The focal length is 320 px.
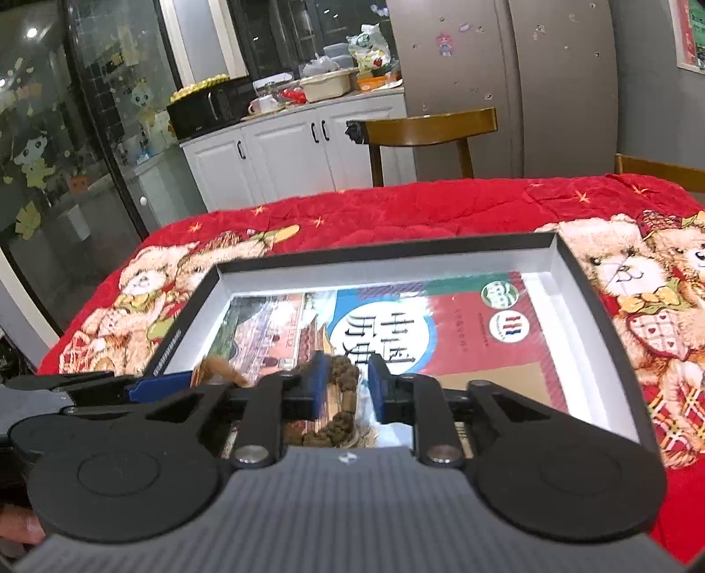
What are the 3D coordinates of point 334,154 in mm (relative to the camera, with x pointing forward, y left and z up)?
(1619, 74, 655)

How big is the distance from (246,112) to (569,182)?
1.809m

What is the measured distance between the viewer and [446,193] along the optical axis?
0.414m

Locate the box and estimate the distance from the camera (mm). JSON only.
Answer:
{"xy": [396, 253], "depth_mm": 274}

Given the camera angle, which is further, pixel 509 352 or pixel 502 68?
pixel 502 68

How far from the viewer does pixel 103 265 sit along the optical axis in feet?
4.479

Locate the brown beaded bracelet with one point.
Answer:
(341, 388)

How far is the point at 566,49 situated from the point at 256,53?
72.26 inches

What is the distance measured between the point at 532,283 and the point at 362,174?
1539 millimetres

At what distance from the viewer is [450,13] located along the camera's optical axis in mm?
832

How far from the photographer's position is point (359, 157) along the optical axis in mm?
1609

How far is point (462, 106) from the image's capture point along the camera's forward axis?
3.461 feet

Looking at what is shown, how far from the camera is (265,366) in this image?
0.783ft

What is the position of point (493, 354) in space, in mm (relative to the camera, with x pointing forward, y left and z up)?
(201, -97, -49)

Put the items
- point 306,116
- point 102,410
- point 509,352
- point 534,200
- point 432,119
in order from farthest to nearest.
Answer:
point 306,116
point 432,119
point 534,200
point 509,352
point 102,410

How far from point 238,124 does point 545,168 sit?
60.58 inches

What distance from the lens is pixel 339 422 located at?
173 millimetres

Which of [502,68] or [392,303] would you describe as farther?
[502,68]

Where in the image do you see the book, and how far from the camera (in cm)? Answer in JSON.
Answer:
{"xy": [461, 325], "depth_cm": 22.6}

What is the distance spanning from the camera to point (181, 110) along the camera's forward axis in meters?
1.589
